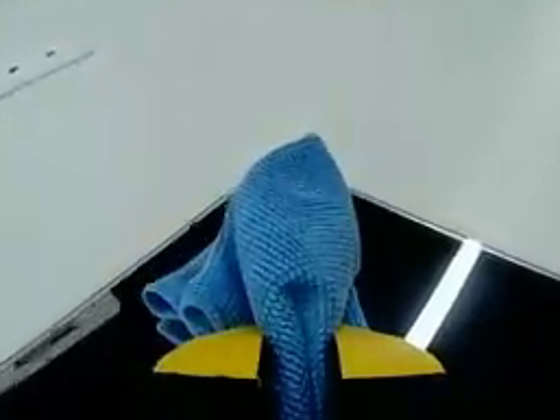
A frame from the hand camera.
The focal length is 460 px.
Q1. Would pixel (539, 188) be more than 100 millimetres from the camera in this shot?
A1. Yes.

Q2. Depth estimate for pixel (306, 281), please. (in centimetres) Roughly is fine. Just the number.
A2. 11

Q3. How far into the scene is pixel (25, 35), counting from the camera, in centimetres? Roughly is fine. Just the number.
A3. 37

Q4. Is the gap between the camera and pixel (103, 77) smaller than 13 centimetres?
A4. No.

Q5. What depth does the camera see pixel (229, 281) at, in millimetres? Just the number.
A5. 125

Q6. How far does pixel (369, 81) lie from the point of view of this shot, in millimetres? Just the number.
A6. 270

